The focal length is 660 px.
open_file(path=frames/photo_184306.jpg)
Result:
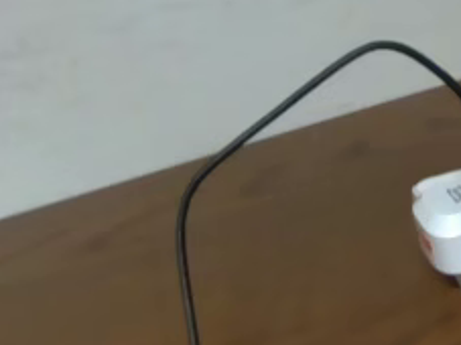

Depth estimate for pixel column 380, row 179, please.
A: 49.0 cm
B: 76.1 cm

A

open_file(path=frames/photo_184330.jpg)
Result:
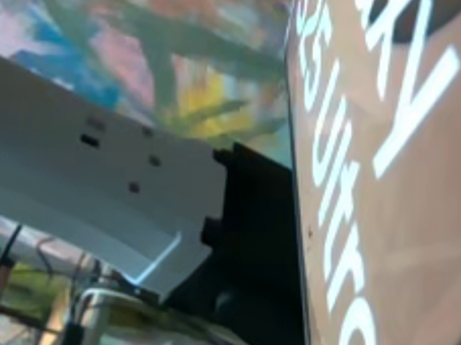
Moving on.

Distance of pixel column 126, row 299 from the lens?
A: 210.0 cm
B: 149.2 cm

B

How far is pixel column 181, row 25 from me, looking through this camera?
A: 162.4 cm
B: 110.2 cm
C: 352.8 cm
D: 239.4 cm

B

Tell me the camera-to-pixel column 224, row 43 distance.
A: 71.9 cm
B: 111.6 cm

B

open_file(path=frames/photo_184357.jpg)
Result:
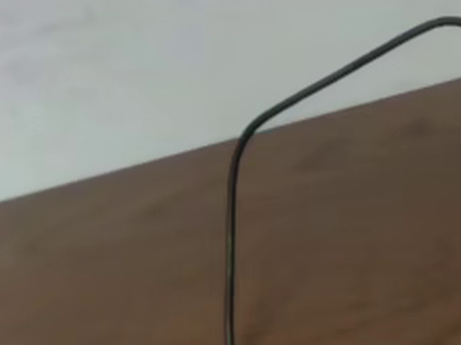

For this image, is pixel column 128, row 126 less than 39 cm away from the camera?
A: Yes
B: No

B

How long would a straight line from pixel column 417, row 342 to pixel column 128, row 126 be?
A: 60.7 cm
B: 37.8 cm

B

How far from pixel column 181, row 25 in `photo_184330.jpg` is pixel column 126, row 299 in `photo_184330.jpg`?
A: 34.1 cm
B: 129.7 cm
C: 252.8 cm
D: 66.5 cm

D

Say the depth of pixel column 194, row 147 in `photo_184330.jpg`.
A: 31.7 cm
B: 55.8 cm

A

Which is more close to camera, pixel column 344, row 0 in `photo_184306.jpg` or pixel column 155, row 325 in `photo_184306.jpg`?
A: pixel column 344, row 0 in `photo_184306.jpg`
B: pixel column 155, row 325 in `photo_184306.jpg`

B

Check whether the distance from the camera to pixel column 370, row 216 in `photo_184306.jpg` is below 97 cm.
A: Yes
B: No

A

